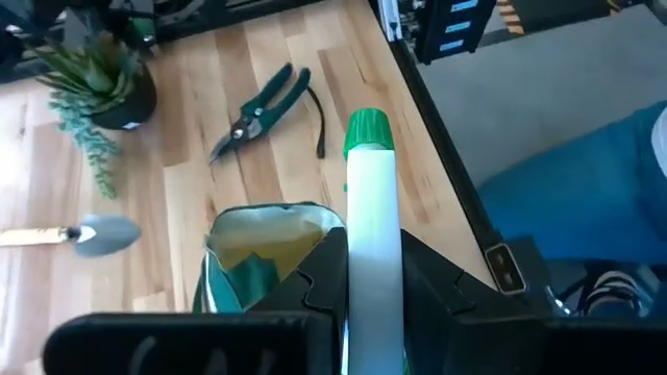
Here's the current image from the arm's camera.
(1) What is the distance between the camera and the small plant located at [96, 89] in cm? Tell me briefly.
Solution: Depth: 34.3 centimetres.
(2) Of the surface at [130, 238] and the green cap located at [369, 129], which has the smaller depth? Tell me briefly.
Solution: Looks like the green cap located at [369, 129].
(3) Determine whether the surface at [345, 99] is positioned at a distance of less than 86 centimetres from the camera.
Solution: yes
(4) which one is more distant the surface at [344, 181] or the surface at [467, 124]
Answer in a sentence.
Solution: The surface at [467, 124] sits farther back.
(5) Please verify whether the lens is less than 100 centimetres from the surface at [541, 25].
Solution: no
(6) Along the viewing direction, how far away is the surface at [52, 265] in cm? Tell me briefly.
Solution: 36.6 centimetres from the camera.
